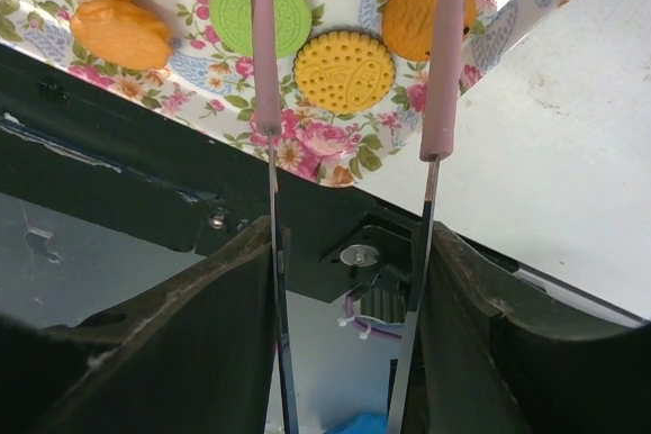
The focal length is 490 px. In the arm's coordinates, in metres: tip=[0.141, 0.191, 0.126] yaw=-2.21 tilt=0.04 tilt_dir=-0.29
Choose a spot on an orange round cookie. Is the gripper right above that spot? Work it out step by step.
Orange round cookie: at (345, 71)
Spot straight below the gripper: (354, 27)
Offset right in the picture ≈ -0.004 m
Offset up in the picture ≈ -0.022 m
Picture right, in the arm's axes = (cos(yaw), sin(yaw)) = (cos(-2.21), sin(-2.21)) = (-0.597, -0.803)
Picture up, in the arm's axes = (-sin(yaw), cos(yaw)) = (0.803, -0.597)
Move = offset right × picture right + offset up × picture up = -0.004 × (-0.597, -0.803) + (-0.022) × (0.803, -0.597) = (-0.015, 0.016) m
Goal = tip + move = (0.141, 0.191) + (-0.015, 0.016) = (0.126, 0.207) m
Length of the move = √((-0.015)² + 0.016²) = 0.022 m
Lined up (within 0.02 m)? 0.022 ≥ 0.02, so no
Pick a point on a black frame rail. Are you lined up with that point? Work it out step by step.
Black frame rail: at (111, 175)
Spot straight below the gripper: (354, 27)
Offset right in the picture ≈ -0.153 m
Offset up in the picture ≈ -0.111 m
Picture right, in the arm's axes = (cos(yaw), sin(yaw)) = (cos(-2.21), sin(-2.21)) = (-0.597, -0.803)
Picture up, in the arm's axes = (-sin(yaw), cos(yaw)) = (0.803, -0.597)
Move = offset right × picture right + offset up × picture up = -0.153 × (-0.597, -0.803) + (-0.111) × (0.803, -0.597) = (0.002, 0.189) m
Goal = tip + move = (0.141, 0.191) + (0.002, 0.189) = (0.143, 0.380) m
Length of the move = √(0.002² + 0.189²) = 0.189 m
Lined up (within 0.02 m)? 0.189 ≥ 0.02, so no
